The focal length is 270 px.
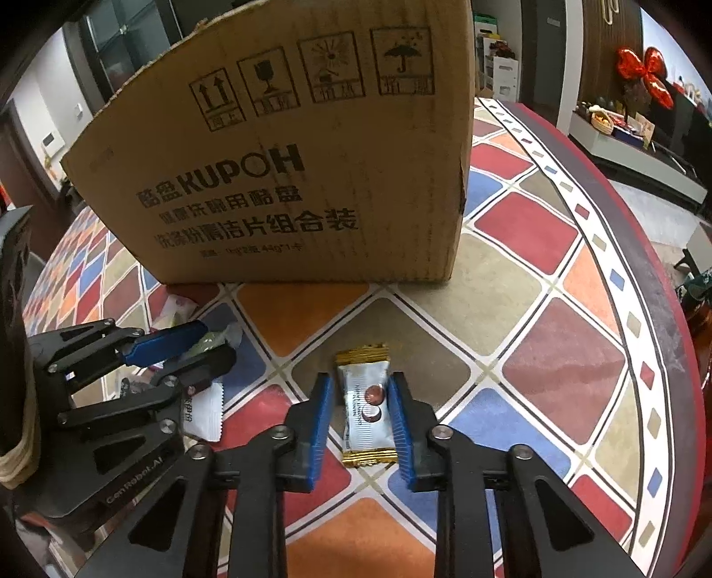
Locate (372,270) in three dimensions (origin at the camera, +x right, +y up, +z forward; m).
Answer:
(0.007, 0.019, 0.150)

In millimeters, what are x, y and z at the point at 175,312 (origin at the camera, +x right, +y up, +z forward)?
(-135, -5, 169)

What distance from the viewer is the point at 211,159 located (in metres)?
0.090

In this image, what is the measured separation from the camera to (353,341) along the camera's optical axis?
145 mm

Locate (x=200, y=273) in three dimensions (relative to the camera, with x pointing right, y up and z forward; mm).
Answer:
(-113, 23, 171)

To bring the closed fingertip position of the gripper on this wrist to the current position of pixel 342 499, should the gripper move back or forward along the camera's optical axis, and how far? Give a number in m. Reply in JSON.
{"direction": "back", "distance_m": 0.027}

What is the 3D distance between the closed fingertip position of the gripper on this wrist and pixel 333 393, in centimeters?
1.7

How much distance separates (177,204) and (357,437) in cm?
14.5

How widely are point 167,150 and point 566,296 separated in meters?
0.227

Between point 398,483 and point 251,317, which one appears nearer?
point 398,483

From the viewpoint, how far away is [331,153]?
0.288ft

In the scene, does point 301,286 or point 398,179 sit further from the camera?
point 301,286

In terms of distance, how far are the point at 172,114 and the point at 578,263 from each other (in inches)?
9.60

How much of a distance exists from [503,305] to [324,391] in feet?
0.356

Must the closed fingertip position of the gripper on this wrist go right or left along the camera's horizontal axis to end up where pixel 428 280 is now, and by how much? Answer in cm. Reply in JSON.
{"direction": "right", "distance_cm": 3.7}

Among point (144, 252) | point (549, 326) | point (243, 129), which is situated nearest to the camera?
point (243, 129)

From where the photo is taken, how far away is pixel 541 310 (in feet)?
0.445

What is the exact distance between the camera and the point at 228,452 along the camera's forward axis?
70 millimetres

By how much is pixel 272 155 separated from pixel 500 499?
0.467 ft

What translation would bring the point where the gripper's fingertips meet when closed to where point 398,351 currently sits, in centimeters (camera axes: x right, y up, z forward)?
(1.9, 1.3, 0.9)

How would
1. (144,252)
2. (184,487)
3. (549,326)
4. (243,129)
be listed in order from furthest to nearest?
(144,252), (549,326), (243,129), (184,487)

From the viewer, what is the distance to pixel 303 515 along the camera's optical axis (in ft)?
0.328

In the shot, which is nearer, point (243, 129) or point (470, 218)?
point (243, 129)

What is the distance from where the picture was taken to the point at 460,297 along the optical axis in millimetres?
149

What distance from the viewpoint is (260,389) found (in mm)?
138

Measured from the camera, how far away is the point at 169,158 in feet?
0.284

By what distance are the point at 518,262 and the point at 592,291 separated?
0.059 meters
